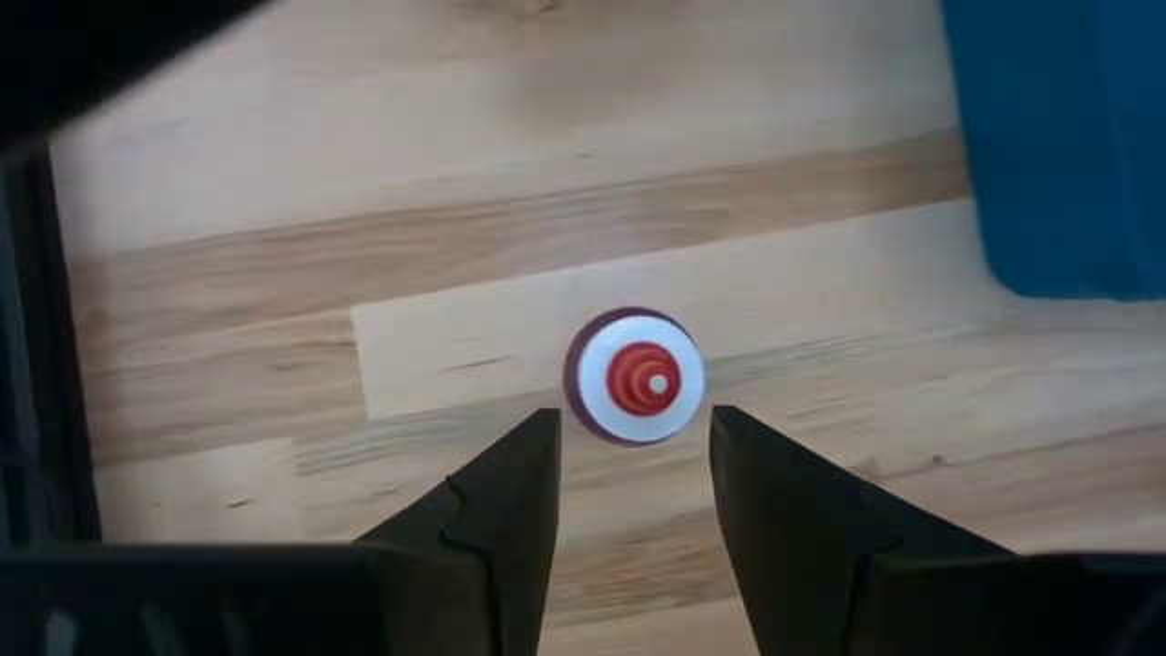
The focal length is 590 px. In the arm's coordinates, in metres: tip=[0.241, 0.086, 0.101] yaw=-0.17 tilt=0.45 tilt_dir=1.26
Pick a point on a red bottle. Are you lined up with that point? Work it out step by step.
Red bottle: at (634, 379)
Where the gripper would land: (633, 431)
Gap right in the image ≈ 0.000 m
Gap up in the image ≈ 0.011 m
Image right, in the arm's axes = (cos(yaw), sin(yaw)) = (cos(-0.17), sin(-0.17)) = (0.986, -0.169)
Image up, in the arm's axes = (-sin(yaw), cos(yaw)) = (0.169, 0.986)
Move = gap right * image right + gap up * image up = 0.000 * (0.986, -0.169) + 0.011 * (0.169, 0.986) = (0.002, 0.011) m
Goal = tip + move = (0.241, 0.086) + (0.002, 0.011) = (0.243, 0.097) m
Length of the move = sqrt(0.002^2 + 0.011^2) = 0.011 m
Lined up (within 0.02 m)? 0.011 < 0.02, so yes
